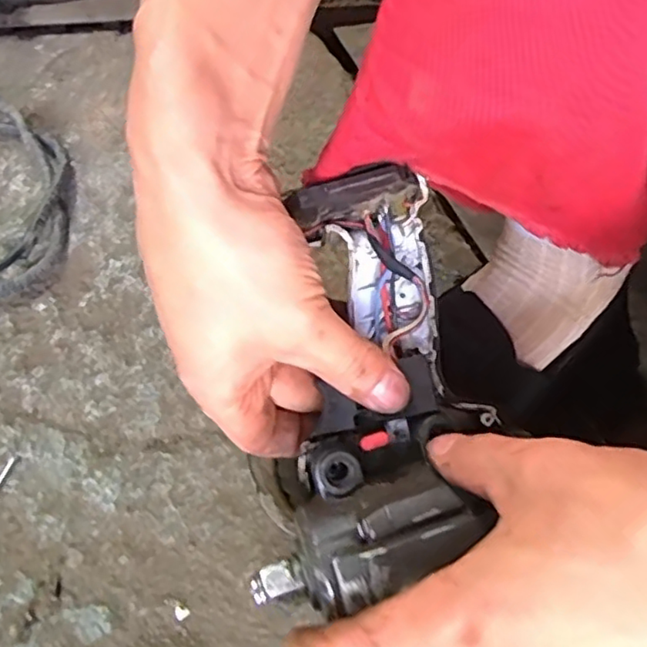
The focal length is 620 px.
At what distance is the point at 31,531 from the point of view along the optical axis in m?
0.318

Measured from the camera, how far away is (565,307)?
31.8 cm

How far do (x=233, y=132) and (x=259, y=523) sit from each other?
20.4 centimetres

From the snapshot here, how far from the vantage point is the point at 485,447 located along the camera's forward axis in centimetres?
22.8

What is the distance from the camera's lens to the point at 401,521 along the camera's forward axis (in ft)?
0.794

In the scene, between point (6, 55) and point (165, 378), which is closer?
point (165, 378)

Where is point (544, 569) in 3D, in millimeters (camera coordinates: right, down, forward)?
(62, 69, 173)

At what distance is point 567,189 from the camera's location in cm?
26.1

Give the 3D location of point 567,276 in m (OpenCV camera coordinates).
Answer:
(0.124, -0.024, 0.314)

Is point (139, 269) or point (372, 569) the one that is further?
point (139, 269)

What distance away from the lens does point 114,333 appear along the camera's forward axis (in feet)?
1.309

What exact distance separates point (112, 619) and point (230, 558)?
0.061 meters

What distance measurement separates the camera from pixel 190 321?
0.230 metres

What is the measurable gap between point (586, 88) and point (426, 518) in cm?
17.1

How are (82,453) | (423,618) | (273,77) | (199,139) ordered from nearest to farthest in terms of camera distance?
1. (423,618)
2. (199,139)
3. (273,77)
4. (82,453)

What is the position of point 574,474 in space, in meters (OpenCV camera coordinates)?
(0.076, 0.046, 0.188)

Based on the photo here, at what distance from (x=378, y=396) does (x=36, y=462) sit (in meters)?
0.203

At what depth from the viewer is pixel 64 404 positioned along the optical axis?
1.199 ft

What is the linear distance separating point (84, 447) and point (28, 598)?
8.2cm

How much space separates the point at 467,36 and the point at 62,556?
0.980 ft

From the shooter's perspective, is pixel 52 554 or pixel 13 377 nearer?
pixel 52 554

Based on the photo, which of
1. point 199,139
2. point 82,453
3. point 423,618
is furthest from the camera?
point 82,453

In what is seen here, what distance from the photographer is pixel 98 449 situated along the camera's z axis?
0.350 m
